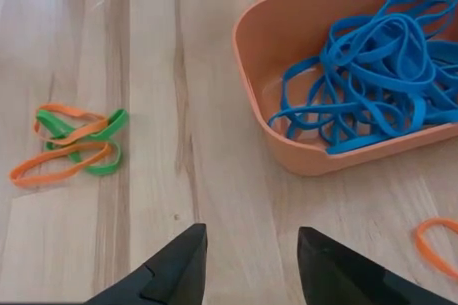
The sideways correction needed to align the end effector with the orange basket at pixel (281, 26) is 2.5 cm right.
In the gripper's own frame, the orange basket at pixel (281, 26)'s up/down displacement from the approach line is 7.6 cm up.
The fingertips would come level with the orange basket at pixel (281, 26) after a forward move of 13.0 cm.
